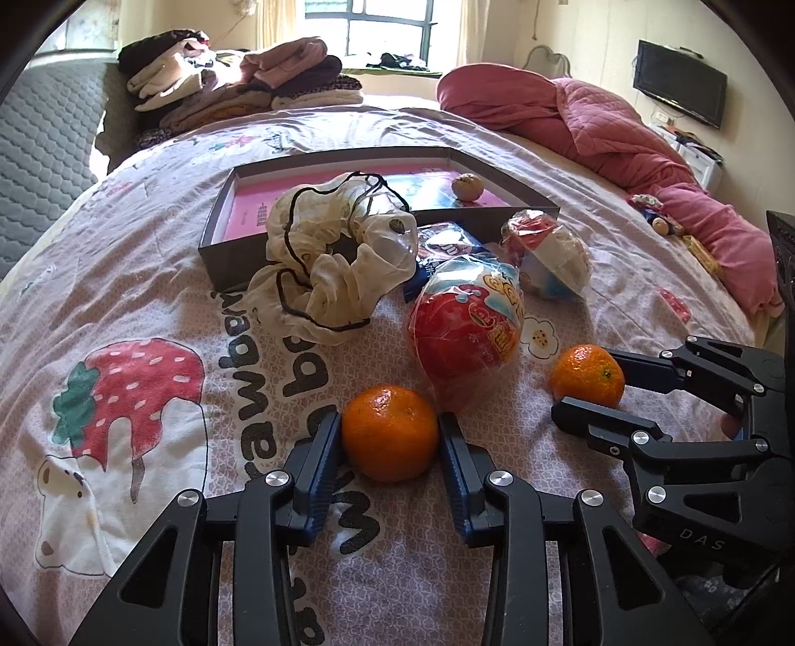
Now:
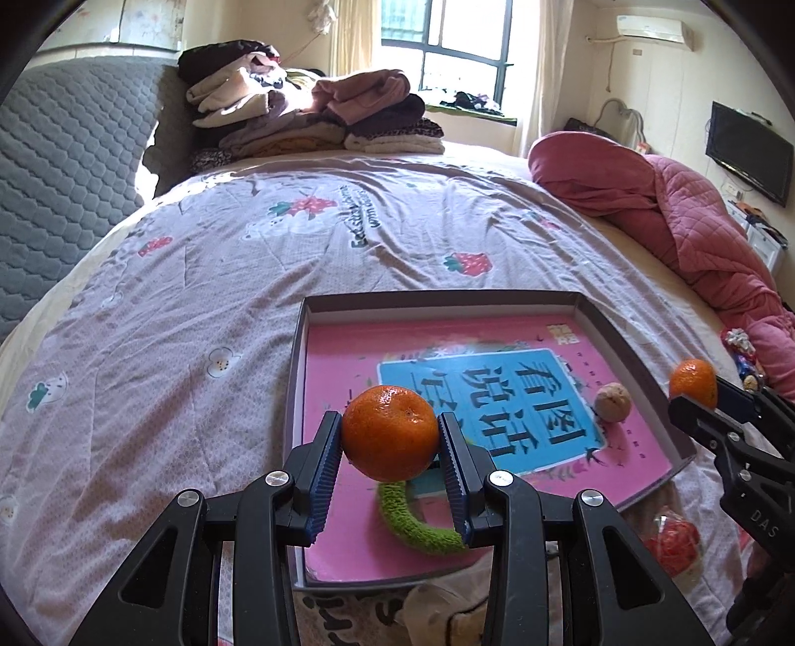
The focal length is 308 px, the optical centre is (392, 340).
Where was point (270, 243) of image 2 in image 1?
[210, 163]
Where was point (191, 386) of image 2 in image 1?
[154, 227]
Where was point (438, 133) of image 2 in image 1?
[357, 86]
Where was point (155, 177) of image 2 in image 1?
[107, 157]
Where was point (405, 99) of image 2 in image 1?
[323, 59]
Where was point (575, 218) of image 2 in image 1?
[470, 124]
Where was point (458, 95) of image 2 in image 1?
[383, 56]
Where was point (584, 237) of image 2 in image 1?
[478, 135]
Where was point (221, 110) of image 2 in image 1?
[160, 93]
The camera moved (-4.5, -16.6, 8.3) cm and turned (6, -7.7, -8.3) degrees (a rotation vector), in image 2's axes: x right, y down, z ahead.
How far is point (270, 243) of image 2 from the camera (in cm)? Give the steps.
Match in image 1: (210, 163)
Lens distortion: too large to triangulate
Estimated depth ≈ 37.4 cm
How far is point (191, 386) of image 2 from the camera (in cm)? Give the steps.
Match in image 1: (154, 227)
Lens distortion: too large to triangulate
Estimated depth ≈ 20.4 cm
